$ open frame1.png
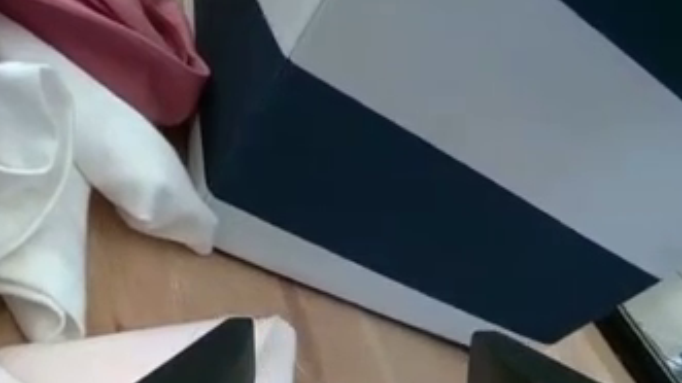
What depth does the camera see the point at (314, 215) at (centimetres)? 27.1
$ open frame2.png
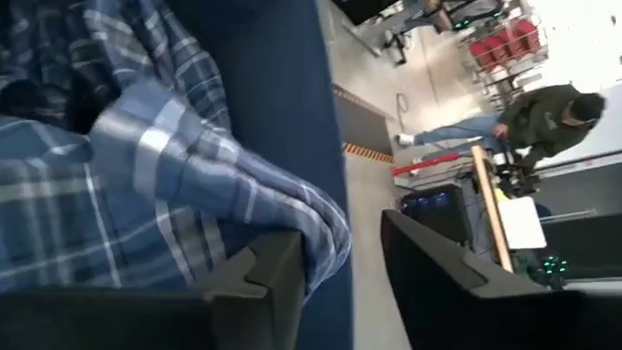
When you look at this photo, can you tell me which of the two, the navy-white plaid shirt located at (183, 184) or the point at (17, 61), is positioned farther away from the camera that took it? point at (17, 61)
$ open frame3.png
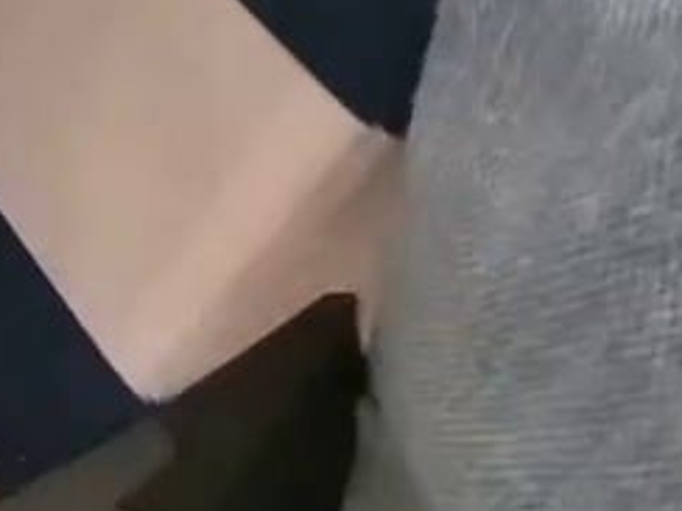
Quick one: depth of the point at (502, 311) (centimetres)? 7.6
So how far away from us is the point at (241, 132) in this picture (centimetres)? 10.5
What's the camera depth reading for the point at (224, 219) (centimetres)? 11.1
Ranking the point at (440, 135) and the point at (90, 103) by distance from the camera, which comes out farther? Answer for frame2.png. point at (440, 135)
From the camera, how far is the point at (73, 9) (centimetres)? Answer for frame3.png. 11.8
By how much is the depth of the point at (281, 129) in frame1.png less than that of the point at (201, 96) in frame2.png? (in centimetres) 5.7
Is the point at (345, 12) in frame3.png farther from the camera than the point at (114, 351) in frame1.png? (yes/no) no
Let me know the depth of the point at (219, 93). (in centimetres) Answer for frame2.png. 31.1
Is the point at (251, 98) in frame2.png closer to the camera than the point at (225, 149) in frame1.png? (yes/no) no
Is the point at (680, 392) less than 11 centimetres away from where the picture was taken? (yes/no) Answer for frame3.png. yes
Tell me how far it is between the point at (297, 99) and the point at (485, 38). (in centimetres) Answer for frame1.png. 6.5
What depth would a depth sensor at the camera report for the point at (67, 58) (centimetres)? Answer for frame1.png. 23.4
